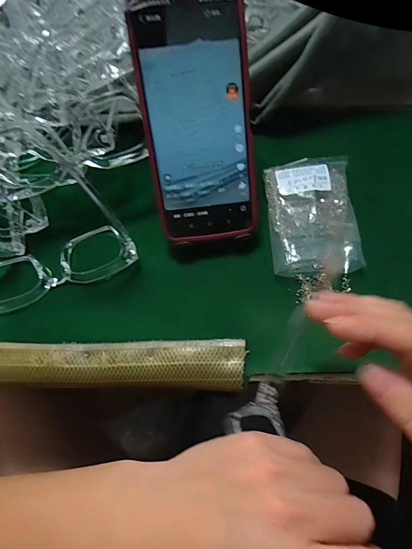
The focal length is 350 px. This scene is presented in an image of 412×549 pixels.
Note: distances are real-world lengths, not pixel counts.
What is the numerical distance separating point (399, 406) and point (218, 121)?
231 millimetres

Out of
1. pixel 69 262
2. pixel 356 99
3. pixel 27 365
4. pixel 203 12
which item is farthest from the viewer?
pixel 356 99

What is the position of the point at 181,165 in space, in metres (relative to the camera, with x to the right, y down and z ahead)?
(-0.019, -0.085, 0.282)

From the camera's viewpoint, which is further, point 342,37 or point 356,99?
point 356,99

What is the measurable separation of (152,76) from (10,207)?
157mm

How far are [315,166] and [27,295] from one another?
279mm

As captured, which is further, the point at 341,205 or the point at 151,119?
the point at 341,205

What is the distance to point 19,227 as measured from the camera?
32.0 centimetres

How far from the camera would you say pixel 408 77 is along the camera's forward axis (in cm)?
35.2

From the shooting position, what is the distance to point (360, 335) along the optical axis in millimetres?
166

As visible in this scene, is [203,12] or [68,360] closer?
[203,12]

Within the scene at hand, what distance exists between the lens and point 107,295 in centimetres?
30.8

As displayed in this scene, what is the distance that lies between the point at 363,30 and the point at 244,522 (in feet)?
1.239

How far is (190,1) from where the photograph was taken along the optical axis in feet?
0.825

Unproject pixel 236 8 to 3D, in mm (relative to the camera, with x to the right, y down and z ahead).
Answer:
(22, -181, 253)

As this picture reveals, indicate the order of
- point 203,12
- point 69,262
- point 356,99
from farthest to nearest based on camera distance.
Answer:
point 356,99 > point 69,262 > point 203,12

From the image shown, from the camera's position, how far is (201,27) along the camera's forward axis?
0.255 metres

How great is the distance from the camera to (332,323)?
172 millimetres

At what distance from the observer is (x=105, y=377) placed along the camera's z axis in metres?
0.279

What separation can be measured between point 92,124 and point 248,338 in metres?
0.230

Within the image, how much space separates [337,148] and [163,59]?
0.212m

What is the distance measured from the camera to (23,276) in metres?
0.313

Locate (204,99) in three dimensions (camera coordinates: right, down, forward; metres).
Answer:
(0.000, -0.129, 0.271)
